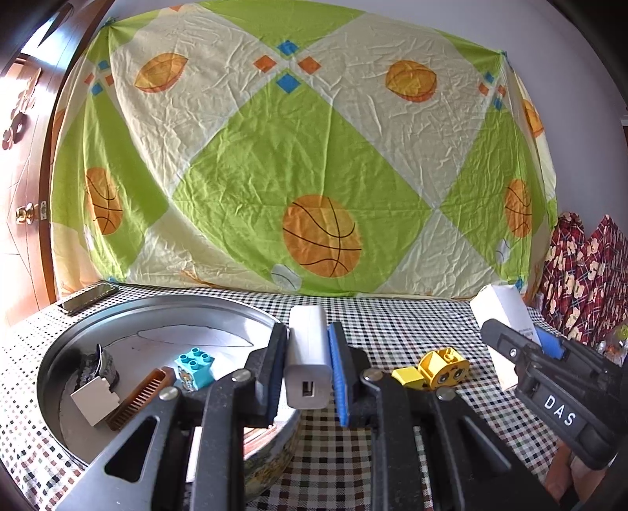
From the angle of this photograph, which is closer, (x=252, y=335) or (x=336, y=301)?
(x=252, y=335)

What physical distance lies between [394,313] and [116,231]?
628 mm

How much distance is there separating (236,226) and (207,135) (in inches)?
7.63

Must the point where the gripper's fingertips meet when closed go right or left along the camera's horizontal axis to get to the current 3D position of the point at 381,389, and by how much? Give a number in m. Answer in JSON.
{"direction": "right", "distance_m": 0.025}

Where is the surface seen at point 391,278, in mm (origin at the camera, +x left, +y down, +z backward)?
(-179, 20, -487)

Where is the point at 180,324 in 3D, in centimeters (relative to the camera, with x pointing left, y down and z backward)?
(17.8, 7.9, -29.9)

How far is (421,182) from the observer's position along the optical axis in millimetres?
430

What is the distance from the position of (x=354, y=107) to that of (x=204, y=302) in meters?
0.433

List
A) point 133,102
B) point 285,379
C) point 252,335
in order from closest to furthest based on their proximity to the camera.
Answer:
point 285,379, point 252,335, point 133,102

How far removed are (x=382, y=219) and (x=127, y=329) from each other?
1.549 feet

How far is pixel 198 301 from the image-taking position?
0.298 metres

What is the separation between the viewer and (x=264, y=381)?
3.04 inches

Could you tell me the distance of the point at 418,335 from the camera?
1.183 ft

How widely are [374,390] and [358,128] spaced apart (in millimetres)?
455

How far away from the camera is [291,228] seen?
0.441m

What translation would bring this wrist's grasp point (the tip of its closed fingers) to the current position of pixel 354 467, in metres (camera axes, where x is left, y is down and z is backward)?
(-0.038, 0.124, -0.011)

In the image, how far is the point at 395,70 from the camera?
36.2 cm

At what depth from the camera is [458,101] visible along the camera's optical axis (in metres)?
0.381

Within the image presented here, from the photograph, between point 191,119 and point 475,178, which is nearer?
point 191,119

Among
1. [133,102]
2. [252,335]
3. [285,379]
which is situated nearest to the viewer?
[285,379]

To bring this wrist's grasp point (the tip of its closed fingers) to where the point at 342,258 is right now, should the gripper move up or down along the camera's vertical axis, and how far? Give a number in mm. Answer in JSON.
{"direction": "up", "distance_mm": 54}

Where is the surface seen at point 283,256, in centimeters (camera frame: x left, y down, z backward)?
(4.6, -2.3, -46.3)

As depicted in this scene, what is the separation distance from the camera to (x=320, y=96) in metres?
0.375

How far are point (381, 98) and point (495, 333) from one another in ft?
1.532

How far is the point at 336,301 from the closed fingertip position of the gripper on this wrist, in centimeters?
36.6

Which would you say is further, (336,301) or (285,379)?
(336,301)

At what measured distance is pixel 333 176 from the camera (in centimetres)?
41.9
